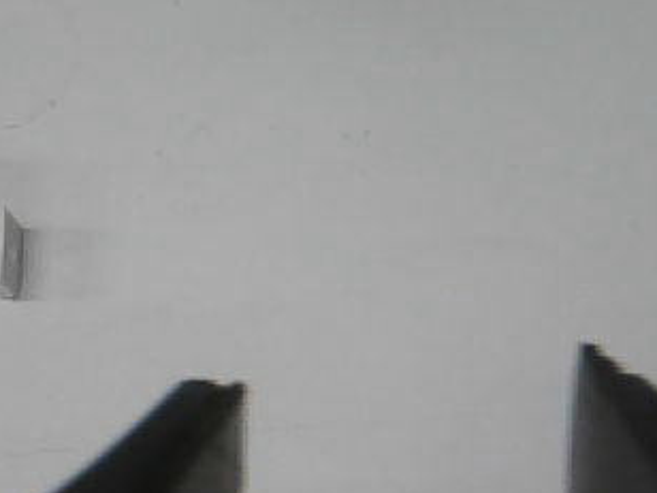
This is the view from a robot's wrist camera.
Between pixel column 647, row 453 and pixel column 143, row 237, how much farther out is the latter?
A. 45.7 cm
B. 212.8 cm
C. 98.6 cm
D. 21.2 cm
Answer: D
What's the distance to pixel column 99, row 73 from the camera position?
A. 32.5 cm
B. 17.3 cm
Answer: A
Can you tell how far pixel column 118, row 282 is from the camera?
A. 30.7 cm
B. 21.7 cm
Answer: A
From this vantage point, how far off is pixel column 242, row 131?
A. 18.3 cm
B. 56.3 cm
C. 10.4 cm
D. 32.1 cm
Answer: D
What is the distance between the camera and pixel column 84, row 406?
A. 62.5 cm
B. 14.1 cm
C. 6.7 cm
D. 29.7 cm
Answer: D
